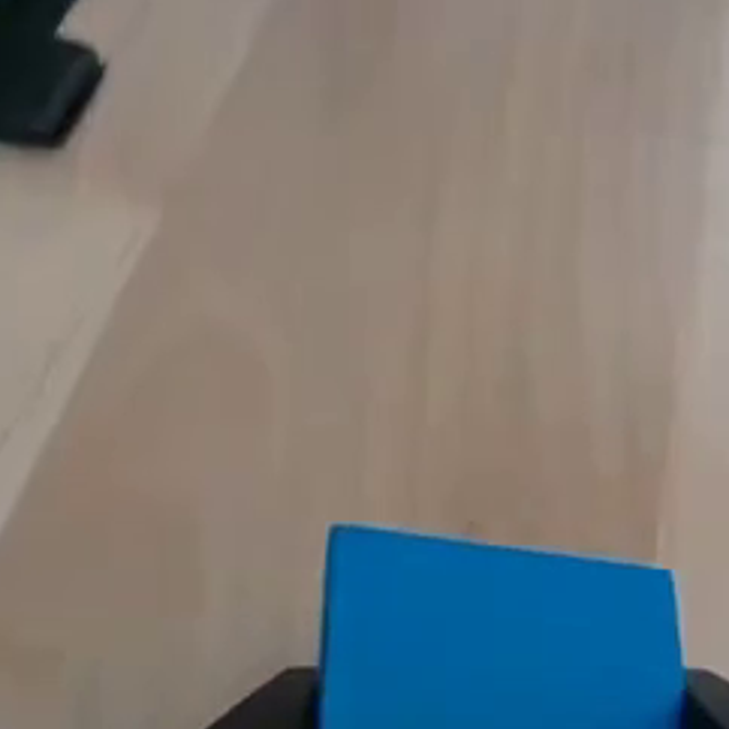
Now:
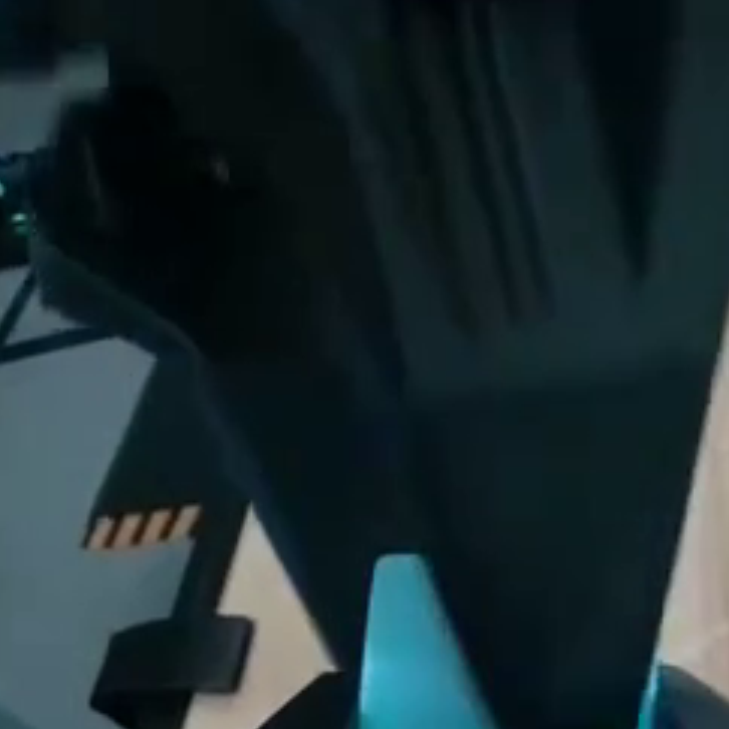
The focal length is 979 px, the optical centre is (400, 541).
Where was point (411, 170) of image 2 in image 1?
moved
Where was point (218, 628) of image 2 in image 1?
[47, 56]
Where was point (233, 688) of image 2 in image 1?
[53, 143]
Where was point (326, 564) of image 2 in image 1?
moved
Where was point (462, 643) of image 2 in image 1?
moved
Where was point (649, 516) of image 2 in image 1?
moved
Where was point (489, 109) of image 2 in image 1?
moved
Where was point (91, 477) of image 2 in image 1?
out of view
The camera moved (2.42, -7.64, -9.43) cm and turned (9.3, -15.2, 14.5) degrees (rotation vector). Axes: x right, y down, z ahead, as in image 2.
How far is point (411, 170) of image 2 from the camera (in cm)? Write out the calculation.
Match in image 1: it moved, so can't triangulate
Depth ≈ 6.8 cm
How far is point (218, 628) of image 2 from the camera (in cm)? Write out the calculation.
Match in image 1: (47, 56)
Lens distortion: small
Without the rotation = (47, 56) rotated by (-9.3, 15.2, -14.5) degrees = (253, 323)
Shift in y = 323 - 628 = -305 px
Pixels from centre = 323 - 541 = -218 px
Depth = (focal length × move down - pixels from centre × move ahead) / shift = (979 × (-7.64) - (-218) × (-9.43)) / (-305) = (-7479.56 - 2055.74) / (-305) = -9535.3 / (-305) = 31.3 cm
